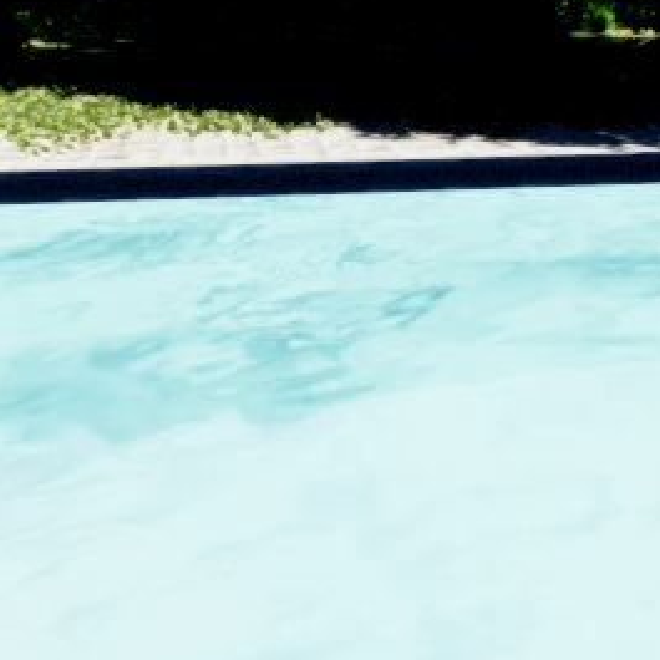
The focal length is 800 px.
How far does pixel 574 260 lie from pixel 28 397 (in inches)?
259

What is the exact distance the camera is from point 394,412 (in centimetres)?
896

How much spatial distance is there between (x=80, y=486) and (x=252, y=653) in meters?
2.59

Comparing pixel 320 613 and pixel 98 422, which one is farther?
pixel 98 422

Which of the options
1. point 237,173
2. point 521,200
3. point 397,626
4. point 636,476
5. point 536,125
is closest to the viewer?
point 397,626

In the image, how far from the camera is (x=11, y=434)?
28.8ft

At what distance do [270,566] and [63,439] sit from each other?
9.55 feet

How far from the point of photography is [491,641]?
642 centimetres

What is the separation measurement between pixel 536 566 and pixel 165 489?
3.34 metres

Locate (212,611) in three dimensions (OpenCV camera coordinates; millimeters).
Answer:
(-928, 2075, 6677)

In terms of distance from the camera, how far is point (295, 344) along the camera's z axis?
31.5 ft

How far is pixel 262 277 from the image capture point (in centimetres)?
915

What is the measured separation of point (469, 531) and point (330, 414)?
2117mm

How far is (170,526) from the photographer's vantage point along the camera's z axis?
24.6 ft

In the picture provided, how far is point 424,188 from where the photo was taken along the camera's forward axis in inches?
353

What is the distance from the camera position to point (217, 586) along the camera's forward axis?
689 centimetres

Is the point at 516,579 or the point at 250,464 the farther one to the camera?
the point at 250,464

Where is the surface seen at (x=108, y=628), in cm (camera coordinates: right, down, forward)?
(-170, 218, 655)

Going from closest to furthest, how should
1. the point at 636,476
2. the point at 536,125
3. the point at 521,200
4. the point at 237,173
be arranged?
1. the point at 636,476
2. the point at 237,173
3. the point at 521,200
4. the point at 536,125

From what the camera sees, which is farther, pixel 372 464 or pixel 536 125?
pixel 536 125

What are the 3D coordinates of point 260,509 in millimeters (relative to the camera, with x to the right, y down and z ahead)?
(-657, 1533, 7676)

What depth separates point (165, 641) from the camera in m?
6.45

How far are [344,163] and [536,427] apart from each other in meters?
3.36
